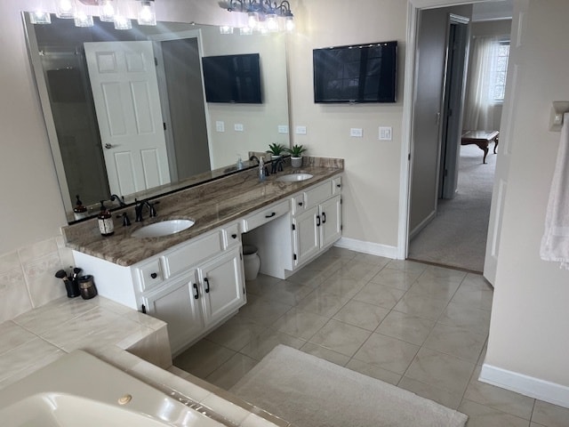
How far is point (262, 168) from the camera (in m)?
3.594
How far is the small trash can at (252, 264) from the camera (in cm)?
350.6
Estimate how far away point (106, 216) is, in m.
2.389
